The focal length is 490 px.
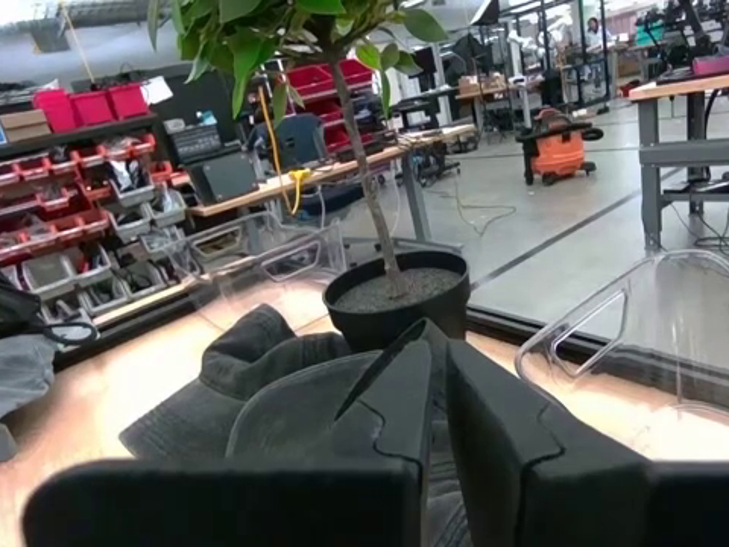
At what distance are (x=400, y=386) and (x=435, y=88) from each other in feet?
18.899

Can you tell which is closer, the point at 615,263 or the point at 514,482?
the point at 514,482

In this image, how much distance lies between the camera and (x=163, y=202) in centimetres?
246.1

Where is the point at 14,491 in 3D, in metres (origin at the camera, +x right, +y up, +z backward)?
(-0.299, -0.187, -0.426)

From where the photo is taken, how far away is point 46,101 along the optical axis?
7.192 ft

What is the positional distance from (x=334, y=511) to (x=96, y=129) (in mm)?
2659

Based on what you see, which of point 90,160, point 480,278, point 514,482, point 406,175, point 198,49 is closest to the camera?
point 514,482

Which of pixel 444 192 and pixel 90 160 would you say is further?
pixel 444 192

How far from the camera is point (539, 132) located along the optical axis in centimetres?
453.1

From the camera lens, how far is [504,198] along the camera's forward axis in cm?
430.6

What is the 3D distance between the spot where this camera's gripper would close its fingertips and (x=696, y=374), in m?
0.318

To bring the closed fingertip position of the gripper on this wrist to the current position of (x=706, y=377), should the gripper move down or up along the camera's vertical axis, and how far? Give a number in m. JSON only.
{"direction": "down", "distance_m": 0.053}

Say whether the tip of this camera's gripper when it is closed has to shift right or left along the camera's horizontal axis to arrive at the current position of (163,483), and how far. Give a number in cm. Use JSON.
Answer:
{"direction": "left", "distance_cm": 3.0}

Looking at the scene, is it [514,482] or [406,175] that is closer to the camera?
[514,482]

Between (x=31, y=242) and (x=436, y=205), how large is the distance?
3.256 metres

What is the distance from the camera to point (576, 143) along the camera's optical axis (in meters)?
4.545

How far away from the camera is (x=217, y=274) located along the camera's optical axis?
2.658ft

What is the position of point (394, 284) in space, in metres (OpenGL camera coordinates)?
(0.025, -0.010, -0.402)

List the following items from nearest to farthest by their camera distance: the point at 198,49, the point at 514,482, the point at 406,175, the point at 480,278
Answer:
1. the point at 514,482
2. the point at 198,49
3. the point at 480,278
4. the point at 406,175

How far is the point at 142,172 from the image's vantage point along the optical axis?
2.402 metres

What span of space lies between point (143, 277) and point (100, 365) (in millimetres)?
2044

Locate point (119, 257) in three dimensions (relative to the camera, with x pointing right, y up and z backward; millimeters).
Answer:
(-1222, 79, -2490)

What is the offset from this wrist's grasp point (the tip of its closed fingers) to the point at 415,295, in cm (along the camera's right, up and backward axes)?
(2.6, 0.2, -28.5)

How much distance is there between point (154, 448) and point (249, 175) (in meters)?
2.487

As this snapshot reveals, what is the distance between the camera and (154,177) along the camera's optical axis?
8.033 feet

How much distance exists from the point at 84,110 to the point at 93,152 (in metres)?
0.189

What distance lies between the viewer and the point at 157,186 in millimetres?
2421
